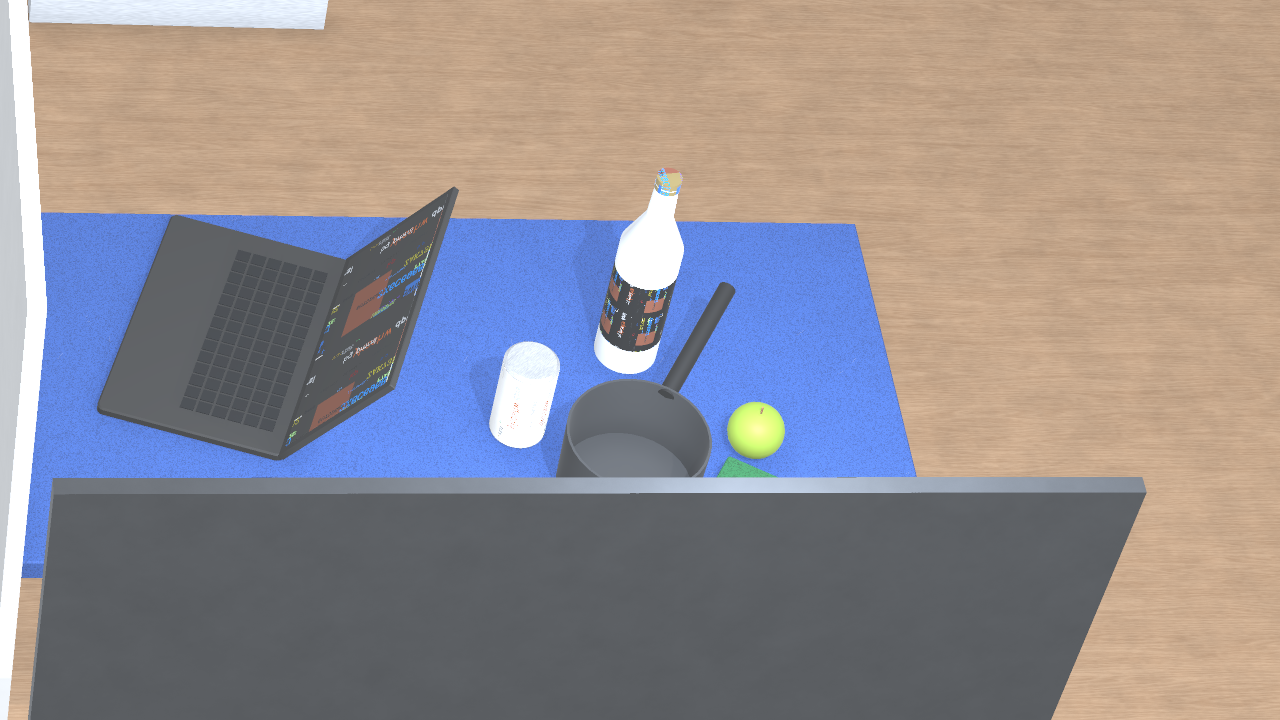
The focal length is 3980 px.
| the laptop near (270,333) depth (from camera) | 4.69m. |
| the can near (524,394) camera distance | 4.58m. |
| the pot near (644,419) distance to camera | 4.68m. |
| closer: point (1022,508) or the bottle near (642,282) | Point (1022,508). |
